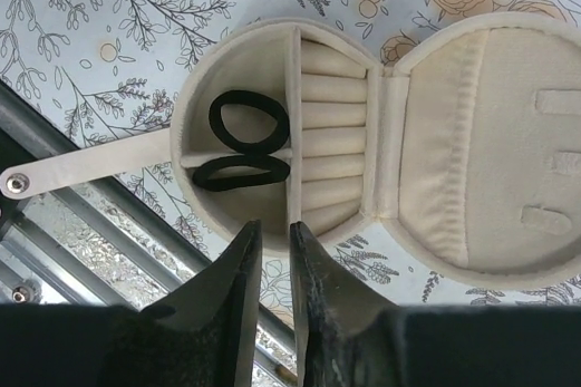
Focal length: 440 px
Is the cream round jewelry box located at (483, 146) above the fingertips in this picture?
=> yes
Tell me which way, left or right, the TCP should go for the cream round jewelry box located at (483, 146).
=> right
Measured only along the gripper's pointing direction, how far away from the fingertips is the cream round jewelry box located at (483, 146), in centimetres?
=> 3.4
